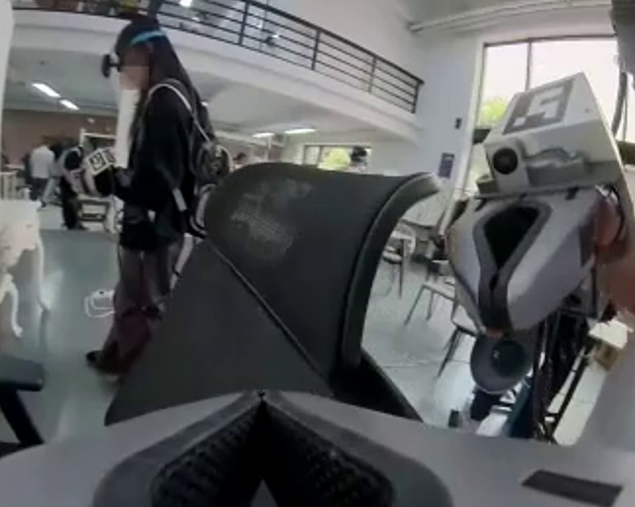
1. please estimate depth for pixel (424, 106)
588.2 cm.
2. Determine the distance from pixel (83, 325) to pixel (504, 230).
215.7 cm.
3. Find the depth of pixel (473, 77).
506.0 cm.
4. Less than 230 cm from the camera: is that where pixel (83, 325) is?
Yes.
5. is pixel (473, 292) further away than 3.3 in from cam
Yes.
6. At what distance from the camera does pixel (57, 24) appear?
223.9 cm.
